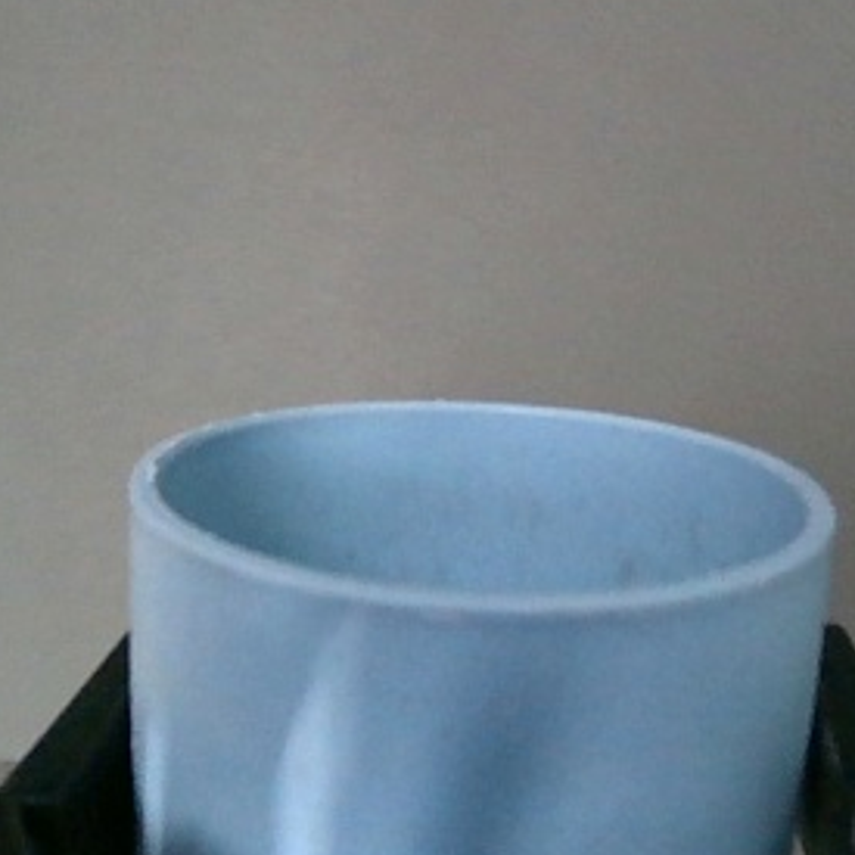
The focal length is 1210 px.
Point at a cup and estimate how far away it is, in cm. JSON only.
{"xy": [474, 660], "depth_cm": 10.3}
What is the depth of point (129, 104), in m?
0.441
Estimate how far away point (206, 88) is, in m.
0.437
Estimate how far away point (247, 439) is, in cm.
16.1
